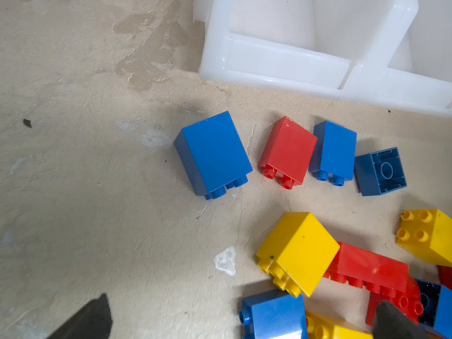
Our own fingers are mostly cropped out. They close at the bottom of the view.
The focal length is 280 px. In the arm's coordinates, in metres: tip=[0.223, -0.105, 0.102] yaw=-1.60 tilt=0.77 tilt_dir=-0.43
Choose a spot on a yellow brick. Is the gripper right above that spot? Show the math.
Yellow brick: pixel (295, 254)
Spot straight below the gripper: (187, 278)
Offset right in the image ≈ 0.061 m
Offset up in the image ≈ 0.014 m
Image right, in the arm's axes = (cos(yaw), sin(yaw)) = (cos(-1.60), sin(-1.60)) = (-0.029, -1.000)
Image up, in the arm's axes = (-sin(yaw), cos(yaw)) = (1.000, -0.029)
Move = offset right × image right + offset up × image up = 0.061 × (-0.029, -1.000) + 0.014 × (1.000, -0.029) = (0.012, -0.061) m
Goal = tip + move = (0.223, -0.105) + (0.012, -0.061) = (0.235, -0.166) m
Distance to move = √(0.012² + (-0.061)²) = 0.062 m
Lined up (within 0.02 m)? 0.062 ≥ 0.02, so no
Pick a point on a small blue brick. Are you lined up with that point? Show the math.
Small blue brick: pixel (378, 166)
Spot straight below the gripper: (187, 278)
Offset right in the image ≈ 0.148 m
Offset up in the image ≈ 0.075 m
Image right, in the arm's axes = (cos(yaw), sin(yaw)) = (cos(-1.60), sin(-1.60)) = (-0.029, -1.000)
Image up, in the arm's axes = (-sin(yaw), cos(yaw)) = (1.000, -0.029)
Move = offset right × image right + offset up × image up = 0.148 × (-0.029, -1.000) + 0.075 × (1.000, -0.029) = (0.071, -0.150) m
Goal = tip + move = (0.223, -0.105) + (0.071, -0.150) = (0.294, -0.255) m
Distance to move = √(0.071² + (-0.150)²) = 0.166 m
Lined up (within 0.02 m)? 0.166 ≥ 0.02, so no
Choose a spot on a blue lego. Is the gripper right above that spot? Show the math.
Blue lego: pixel (208, 142)
Spot straight below the gripper: (187, 278)
Offset right in the image ≈ 0.002 m
Offset up in the image ≈ 0.075 m
Image right, in the arm's axes = (cos(yaw), sin(yaw)) = (cos(-1.60), sin(-1.60)) = (-0.029, -1.000)
Image up, in the arm's axes = (-sin(yaw), cos(yaw)) = (1.000, -0.029)
Move = offset right × image right + offset up × image up = 0.002 × (-0.029, -1.000) + 0.075 × (1.000, -0.029) = (0.075, -0.004) m
Goal = tip + move = (0.223, -0.105) + (0.075, -0.004) = (0.298, -0.109) m
Distance to move = √(0.075² + (-0.004)²) = 0.075 m
Lined up (within 0.02 m)? 0.075 ≥ 0.02, so no
